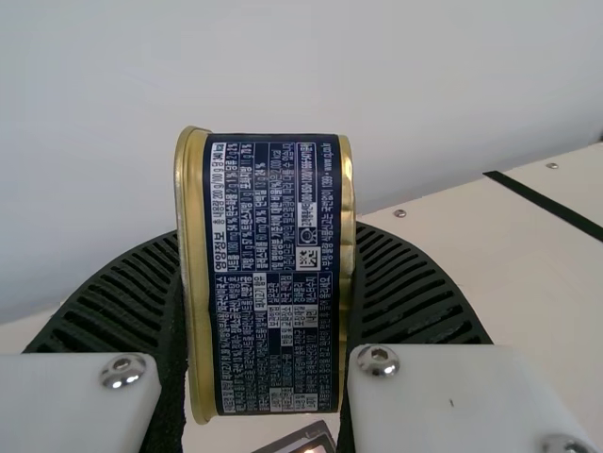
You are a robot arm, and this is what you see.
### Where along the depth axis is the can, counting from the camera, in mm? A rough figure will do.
96 mm

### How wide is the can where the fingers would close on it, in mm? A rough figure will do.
46 mm

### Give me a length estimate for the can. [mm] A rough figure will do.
80 mm

